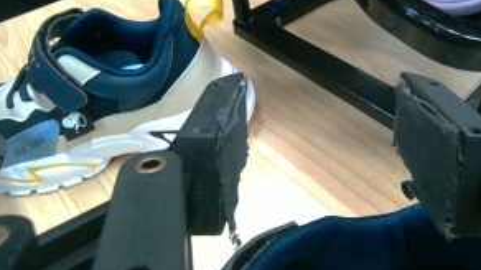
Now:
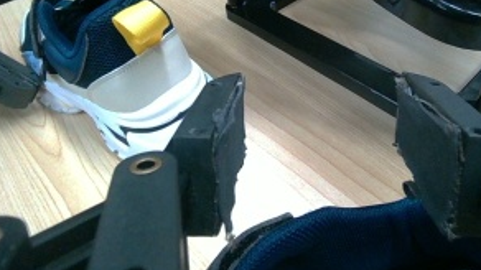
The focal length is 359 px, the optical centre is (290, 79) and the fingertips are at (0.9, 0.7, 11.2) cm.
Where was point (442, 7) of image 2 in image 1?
[438, 30]
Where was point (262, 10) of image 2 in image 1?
[268, 26]
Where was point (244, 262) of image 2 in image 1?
[254, 265]
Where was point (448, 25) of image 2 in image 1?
[445, 47]
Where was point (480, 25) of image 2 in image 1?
[474, 48]
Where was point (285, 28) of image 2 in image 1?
[290, 44]
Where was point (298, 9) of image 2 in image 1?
[303, 25]
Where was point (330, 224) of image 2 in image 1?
[332, 232]
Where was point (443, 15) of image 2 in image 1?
[440, 38]
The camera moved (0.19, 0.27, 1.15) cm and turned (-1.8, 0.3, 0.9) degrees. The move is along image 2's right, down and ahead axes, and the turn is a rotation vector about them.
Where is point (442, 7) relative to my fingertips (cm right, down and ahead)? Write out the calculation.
Match in image 1: (438, 30)
Lens distortion: small
Without the rotation = (438, 30) rotated by (1.8, -0.3, -0.9) degrees = (436, 16)
Shift in y = 16 - 7 = 9 px, too small to triangulate
Depth by eye ≈ 16.8 cm
Right of the camera = (x - centre x) × depth / focal length = (442 - 290) × 16.8 / 359 = 7.1 cm
Down from the camera = (y - centre y) × depth / focal length = (7 - 79) × 16.8 / 359 = -3.4 cm
From the fingertips = (right, down, depth) - fingertips = (7.1, -3.4, 16.8) - (0.9, 0.7, 11.2) = (6.2, -4.1, 5.6) cm
Between the fingers? no
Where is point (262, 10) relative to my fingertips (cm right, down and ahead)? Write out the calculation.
Match in image 1: (268, 26)
Lens distortion: small
Without the rotation = (268, 26) rotated by (1.8, -0.3, -0.9) degrees = (265, 15)
Shift in y = 15 - 10 = 5 px, too small to triangulate
Depth by eye ≈ 34.8 cm
Right of the camera = (x - centre x) × depth / focal length = (262 - 290) × 34.8 / 359 = -2.7 cm
Down from the camera = (y - centre y) × depth / focal length = (10 - 79) × 34.8 / 359 = -6.7 cm
From the fingertips = (right, down, depth) - fingertips = (-2.7, -6.7, 34.8) - (0.9, 0.7, 11.2) = (-3.6, -7.4, 23.6) cm
Between the fingers? no
